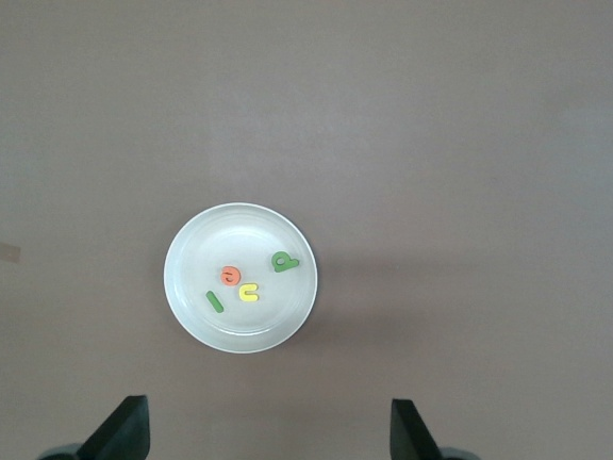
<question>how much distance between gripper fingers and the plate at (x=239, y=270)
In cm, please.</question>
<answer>About 39.5 cm.</answer>
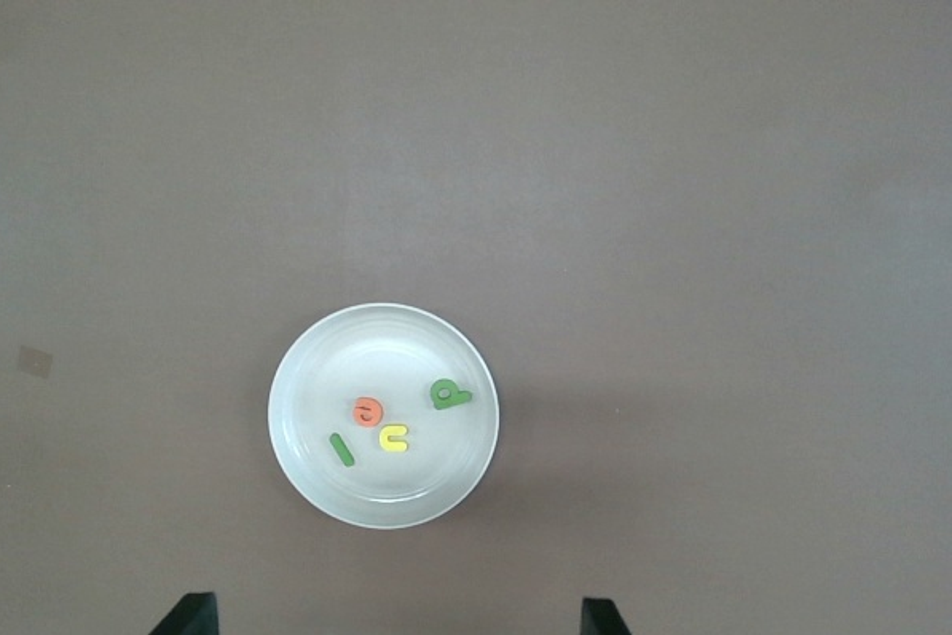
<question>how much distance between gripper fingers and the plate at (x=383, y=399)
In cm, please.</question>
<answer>About 39.0 cm.</answer>
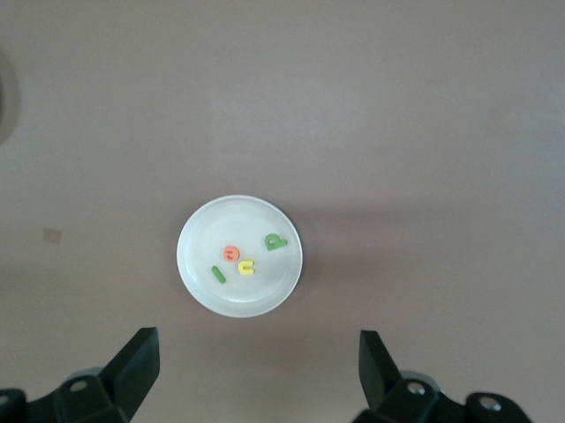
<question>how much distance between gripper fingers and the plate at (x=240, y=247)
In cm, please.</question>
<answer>About 39.6 cm.</answer>
